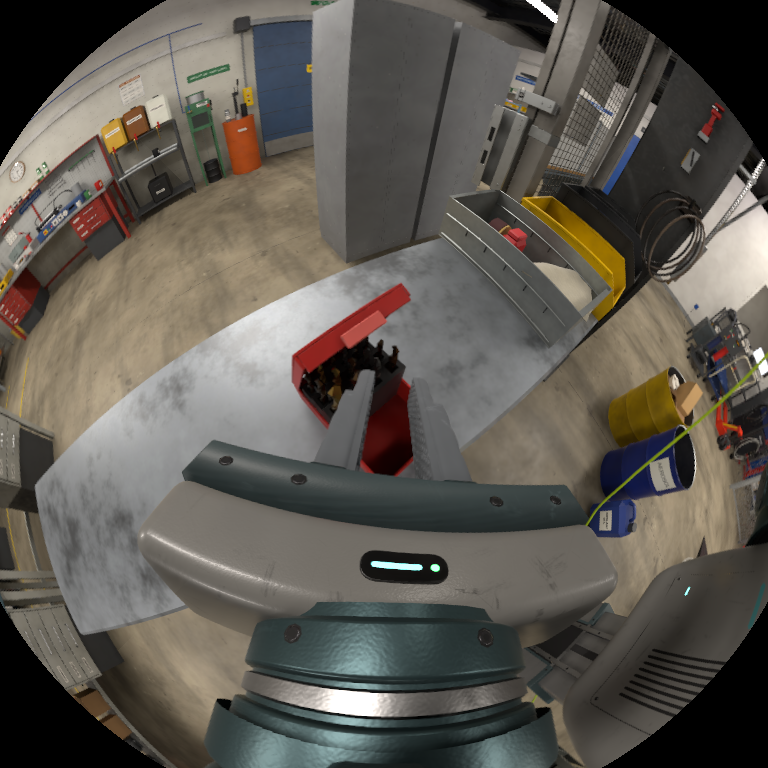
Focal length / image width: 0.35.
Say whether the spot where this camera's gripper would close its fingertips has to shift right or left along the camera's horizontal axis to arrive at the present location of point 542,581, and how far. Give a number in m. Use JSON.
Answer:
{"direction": "right", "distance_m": 0.031}

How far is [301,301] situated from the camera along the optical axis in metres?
0.460

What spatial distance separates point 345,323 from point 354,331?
0.011m

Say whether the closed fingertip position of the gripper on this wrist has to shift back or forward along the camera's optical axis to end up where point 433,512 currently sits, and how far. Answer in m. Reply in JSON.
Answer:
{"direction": "back", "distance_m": 0.144}

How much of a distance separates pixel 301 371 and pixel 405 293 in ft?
0.368

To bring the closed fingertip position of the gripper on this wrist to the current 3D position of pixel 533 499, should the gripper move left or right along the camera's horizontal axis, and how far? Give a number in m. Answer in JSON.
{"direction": "right", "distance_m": 0.042}

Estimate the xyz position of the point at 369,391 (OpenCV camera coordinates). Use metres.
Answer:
(-0.009, 0.005, 0.165)

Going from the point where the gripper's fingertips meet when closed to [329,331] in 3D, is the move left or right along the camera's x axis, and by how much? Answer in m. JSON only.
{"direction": "left", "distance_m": 0.048}

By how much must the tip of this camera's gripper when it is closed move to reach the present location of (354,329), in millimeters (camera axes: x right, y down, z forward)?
(-29, -45, -6)

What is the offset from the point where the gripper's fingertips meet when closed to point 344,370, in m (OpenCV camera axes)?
(-0.056, -0.020, 0.125)

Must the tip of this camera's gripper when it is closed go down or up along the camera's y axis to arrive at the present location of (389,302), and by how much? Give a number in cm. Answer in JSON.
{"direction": "up", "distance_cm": 7.3}

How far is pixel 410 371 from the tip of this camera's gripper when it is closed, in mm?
216

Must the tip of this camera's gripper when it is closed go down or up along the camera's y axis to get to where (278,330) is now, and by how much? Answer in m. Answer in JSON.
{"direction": "up", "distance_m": 0.096}

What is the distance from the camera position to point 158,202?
2.099m

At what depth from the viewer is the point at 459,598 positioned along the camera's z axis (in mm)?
40

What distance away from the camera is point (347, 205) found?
1.359 meters

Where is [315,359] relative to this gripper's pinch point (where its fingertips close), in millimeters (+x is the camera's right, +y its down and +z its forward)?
(-57, -22, -15)

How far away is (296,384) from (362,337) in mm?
135

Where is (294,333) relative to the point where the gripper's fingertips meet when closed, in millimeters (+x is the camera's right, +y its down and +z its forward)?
(-158, -89, 222)

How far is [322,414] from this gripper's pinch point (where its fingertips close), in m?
0.147
